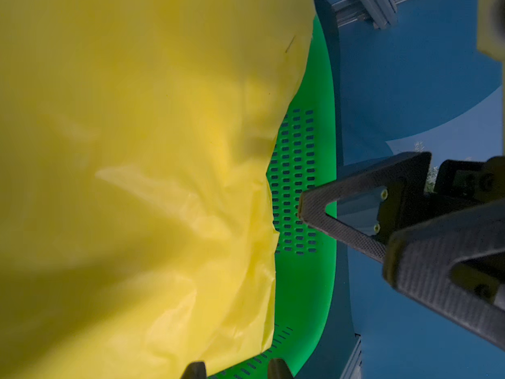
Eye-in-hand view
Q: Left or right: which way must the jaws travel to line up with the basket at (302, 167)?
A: Right.
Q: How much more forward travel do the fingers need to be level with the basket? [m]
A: Approx. 0.177 metres.
